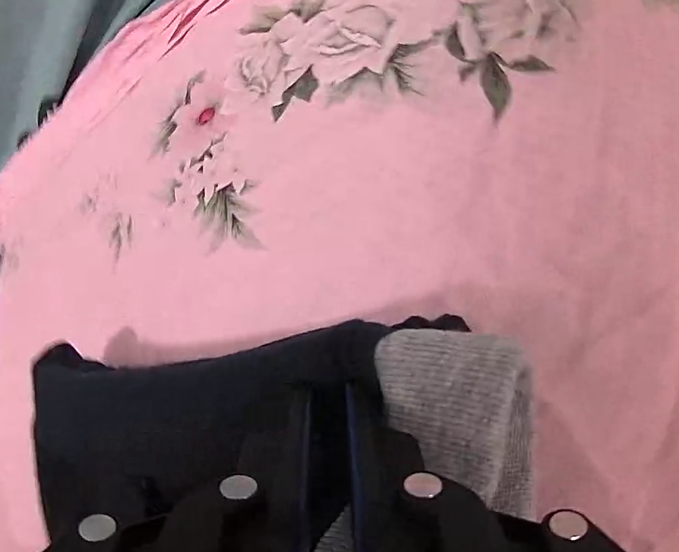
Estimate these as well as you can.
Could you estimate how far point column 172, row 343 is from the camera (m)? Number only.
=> 0.232
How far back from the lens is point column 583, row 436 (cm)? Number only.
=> 11.9
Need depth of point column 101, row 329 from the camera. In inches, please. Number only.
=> 10.8
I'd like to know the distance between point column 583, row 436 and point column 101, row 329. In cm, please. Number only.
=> 27.4
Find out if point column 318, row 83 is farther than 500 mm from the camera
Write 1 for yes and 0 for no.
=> 0
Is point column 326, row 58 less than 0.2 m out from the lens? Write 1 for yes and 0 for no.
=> 0
